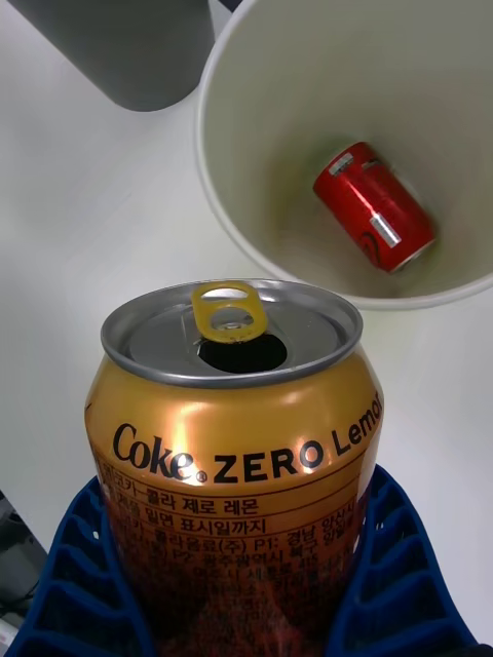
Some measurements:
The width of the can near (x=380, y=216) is 0.06 m.
